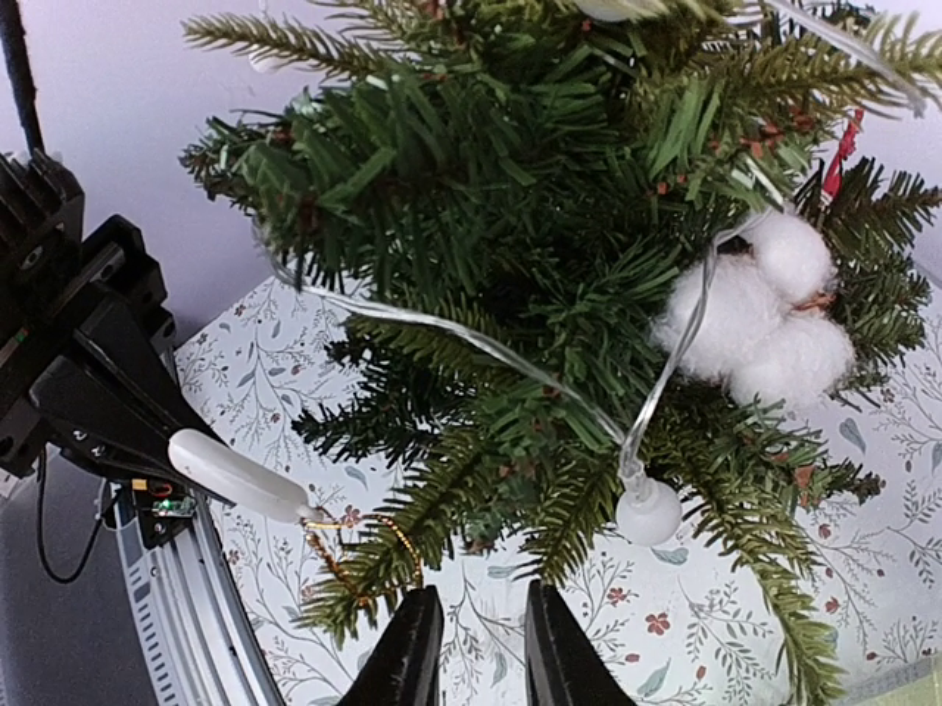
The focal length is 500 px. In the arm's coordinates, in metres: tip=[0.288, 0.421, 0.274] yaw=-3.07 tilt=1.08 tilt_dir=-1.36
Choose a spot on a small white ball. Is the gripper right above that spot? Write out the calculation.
Small white ball: at (797, 366)
Going straight down, the gripper lands at: (579, 641)
Gap right in the image ≈ 0.081 m
Gap up in the image ≈ 0.045 m
Image right, in the arm's axes = (cos(yaw), sin(yaw)) = (cos(-3.07), sin(-3.07)) = (-0.997, -0.072)
Image up, in the arm's axes = (-sin(yaw), cos(yaw)) = (0.072, -0.997)
Move = gap right × image right + gap up × image up = 0.081 × (-0.997, -0.072) + 0.045 × (0.072, -0.997) = (-0.078, -0.051) m
New position = tip + move = (0.288, 0.421) + (-0.078, -0.051) = (0.210, 0.370) m
Length of the move = √((-0.078)² + (-0.051)²) = 0.093 m
Lined up (within 0.02 m)? 0.093 ≥ 0.02, so no
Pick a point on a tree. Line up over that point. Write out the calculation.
Tree: at (518, 165)
Going straight down, the gripper lands at: (579, 641)
Gap right in the image ≈ 0.023 m (measured in the arm's xy plane; from this camera angle, the point appears left of the landing spot)
Gap up in the image ≈ 0.067 m
Image right, in the arm's axes = (cos(yaw), sin(yaw)) = (cos(-3.07), sin(-3.07)) = (-0.997, -0.072)
Image up, in the arm's axes = (-sin(yaw), cos(yaw)) = (0.072, -0.997)
Move = gap right × image right + gap up × image up = 0.023 × (-0.997, -0.072) + 0.067 × (0.072, -0.997) = (-0.018, -0.068) m
New position = tip + move = (0.288, 0.421) + (-0.018, -0.068) = (0.270, 0.353) m
Length of the move = √((-0.018)² + (-0.068)²) = 0.070 m
Lined up to begin with (within 0.02 m)? 0.070 ≥ 0.02, so no
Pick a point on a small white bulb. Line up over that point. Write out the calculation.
Small white bulb: at (649, 521)
Going straight down, the gripper lands at: (579, 641)
Gap right in the image ≈ 0.037 m
Gap up in the image ≈ 0.015 m
Image right, in the arm's axes = (cos(yaw), sin(yaw)) = (cos(-3.07), sin(-3.07)) = (-0.997, -0.072)
Image up, in the arm's axes = (-sin(yaw), cos(yaw)) = (0.072, -0.997)
Move = gap right × image right + gap up × image up = 0.037 × (-0.997, -0.072) + 0.015 × (0.072, -0.997) = (-0.036, -0.018) m
New position = tip + move = (0.288, 0.421) + (-0.036, -0.018) = (0.252, 0.403) m
Length of the move = √((-0.036)² + (-0.018)²) = 0.040 m
Lined up to begin with (within 0.02 m)? 0.040 ≥ 0.02, so no
